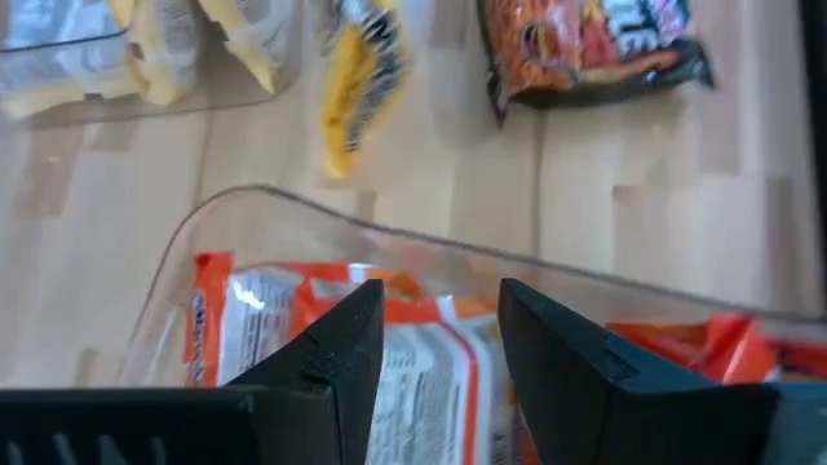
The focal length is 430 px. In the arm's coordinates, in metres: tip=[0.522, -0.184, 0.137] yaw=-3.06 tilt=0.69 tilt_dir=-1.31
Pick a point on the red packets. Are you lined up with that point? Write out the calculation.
Red packets: pixel (427, 349)
Where the gripper would land if lowered vertically: (459, 328)
Offset right in the picture ≈ -0.012 m
Offset up in the picture ≈ -0.009 m
Picture right, in the arm's axes = (cos(yaw), sin(yaw)) = (cos(-3.06), sin(-3.06)) = (-0.997, -0.082)
Picture up, in the arm's axes = (-sin(yaw), cos(yaw)) = (0.082, -0.997)
Move = offset right × picture right + offset up × picture up = -0.012 × (-0.997, -0.082) + (-0.009) × (0.082, -0.997) = (0.011, 0.010) m
Target = tip + move = (0.522, -0.184) + (0.011, 0.010) = (0.533, -0.174) m
Length of the move = √(0.011² + 0.010²) = 0.015 m
Lined up (within 0.02 m)? 0.015 < 0.02, so yes
